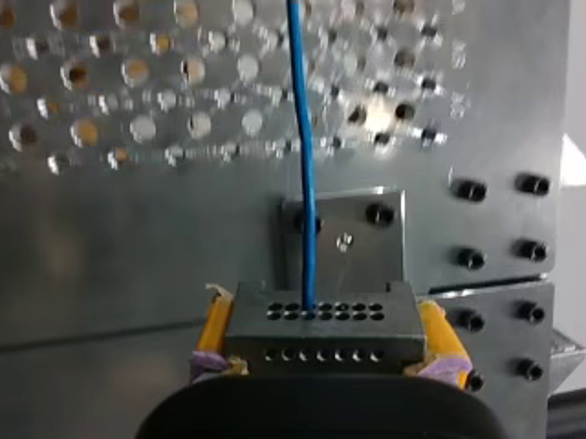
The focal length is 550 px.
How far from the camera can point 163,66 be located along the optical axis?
0.200 m

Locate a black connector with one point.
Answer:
(323,324)

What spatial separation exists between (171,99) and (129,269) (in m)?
0.066

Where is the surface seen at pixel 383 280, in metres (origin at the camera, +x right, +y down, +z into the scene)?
(0.038, 0.026, 0.228)

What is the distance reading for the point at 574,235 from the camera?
279 millimetres

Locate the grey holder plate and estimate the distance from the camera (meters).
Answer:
(372, 242), 0.223 meters

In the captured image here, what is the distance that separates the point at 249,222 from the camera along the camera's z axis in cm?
21.7

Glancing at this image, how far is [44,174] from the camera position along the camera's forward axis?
0.658 ft

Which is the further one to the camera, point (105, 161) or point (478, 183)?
point (478, 183)

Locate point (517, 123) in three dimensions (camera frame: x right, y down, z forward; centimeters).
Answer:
(9.4, -4.0, 22.8)

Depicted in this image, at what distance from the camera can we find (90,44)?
19.5 cm

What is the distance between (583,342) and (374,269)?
0.161m

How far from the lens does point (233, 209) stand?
0.705 ft

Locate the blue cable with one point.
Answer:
(304, 138)

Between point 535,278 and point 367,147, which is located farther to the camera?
point 535,278

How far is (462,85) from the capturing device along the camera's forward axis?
0.723 feet

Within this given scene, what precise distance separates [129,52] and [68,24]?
21 mm

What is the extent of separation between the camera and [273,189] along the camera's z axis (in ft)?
0.709

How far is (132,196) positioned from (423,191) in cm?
11.5
